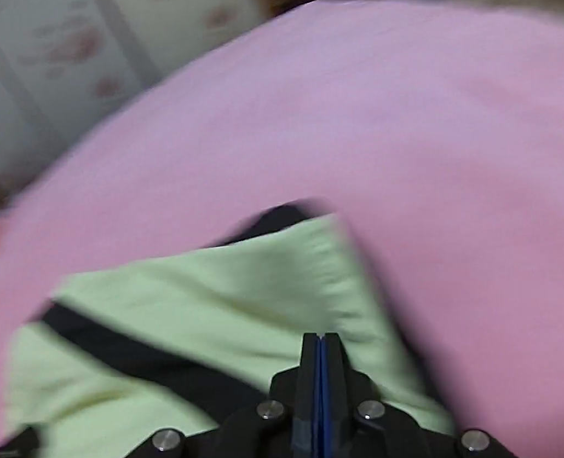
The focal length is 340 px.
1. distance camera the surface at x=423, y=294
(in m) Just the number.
0.111
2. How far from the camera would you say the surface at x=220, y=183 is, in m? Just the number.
0.249
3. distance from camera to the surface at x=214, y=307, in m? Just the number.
0.155
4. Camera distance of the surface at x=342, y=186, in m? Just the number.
0.176
